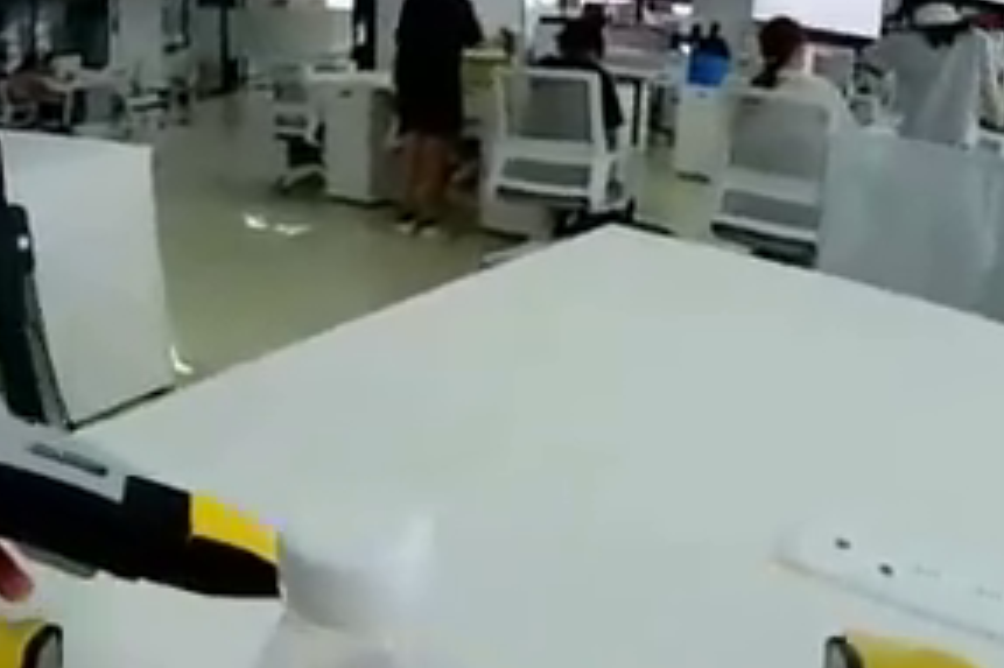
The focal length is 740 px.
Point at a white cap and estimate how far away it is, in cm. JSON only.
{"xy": [355, 578], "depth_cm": 13.8}
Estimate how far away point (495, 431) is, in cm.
52.4
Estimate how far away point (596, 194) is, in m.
2.820
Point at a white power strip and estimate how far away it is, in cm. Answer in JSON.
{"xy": [914, 585], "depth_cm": 34.1}
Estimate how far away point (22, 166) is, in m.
1.740
